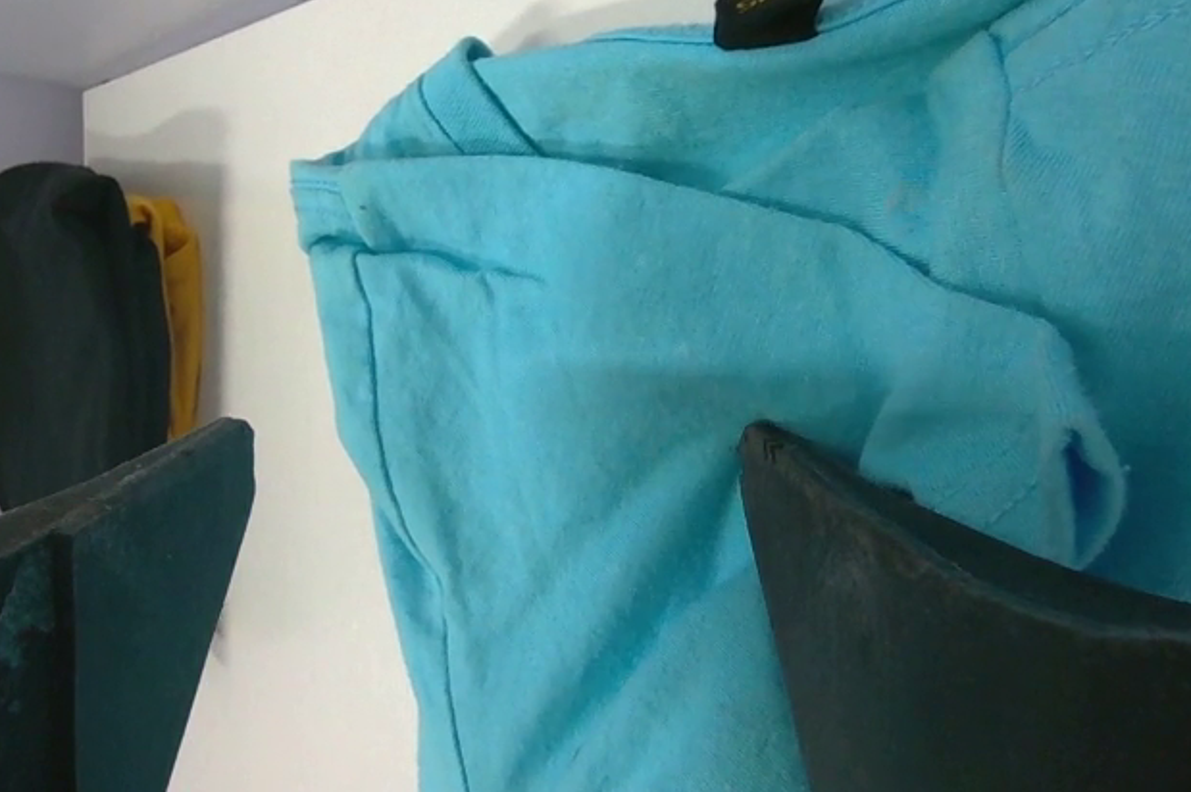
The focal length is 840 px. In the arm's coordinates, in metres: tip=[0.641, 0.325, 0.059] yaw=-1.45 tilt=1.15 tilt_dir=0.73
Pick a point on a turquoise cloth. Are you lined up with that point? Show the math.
Turquoise cloth: at (936, 237)
Spot straight below the gripper: (584, 425)
Gap right in the image: about 0.060 m
Gap up in the image: about 0.033 m
Image right, in the arm's axes = (cos(yaw), sin(yaw)) = (cos(-1.45), sin(-1.45)) = (0.121, -0.993)
Image up, in the arm's axes = (-sin(yaw), cos(yaw)) = (0.993, 0.121)
Move = gap right * image right + gap up * image up = 0.060 * (0.121, -0.993) + 0.033 * (0.993, 0.121) = (0.040, -0.056) m
Target = tip + move = (0.641, 0.325) + (0.040, -0.056) = (0.681, 0.269) m
Length of the move = sqrt(0.040^2 + (-0.056)^2) = 0.069 m
Lined up (within 0.02 m)? 0.069 >= 0.02, so no
